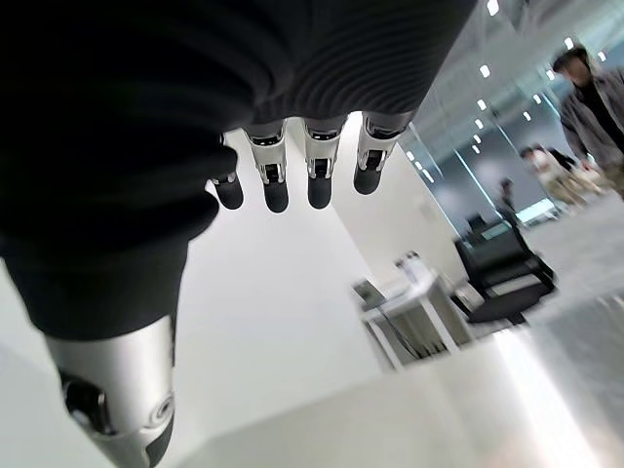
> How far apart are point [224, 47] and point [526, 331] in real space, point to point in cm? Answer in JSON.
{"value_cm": 57.3}
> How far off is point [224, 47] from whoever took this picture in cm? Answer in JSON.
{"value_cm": 5.3}
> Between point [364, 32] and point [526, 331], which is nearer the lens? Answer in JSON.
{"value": "point [364, 32]"}
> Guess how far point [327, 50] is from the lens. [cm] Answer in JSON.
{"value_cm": 6.7}
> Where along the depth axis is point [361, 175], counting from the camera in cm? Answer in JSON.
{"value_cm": 15.5}
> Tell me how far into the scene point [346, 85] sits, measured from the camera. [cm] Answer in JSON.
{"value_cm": 7.8}
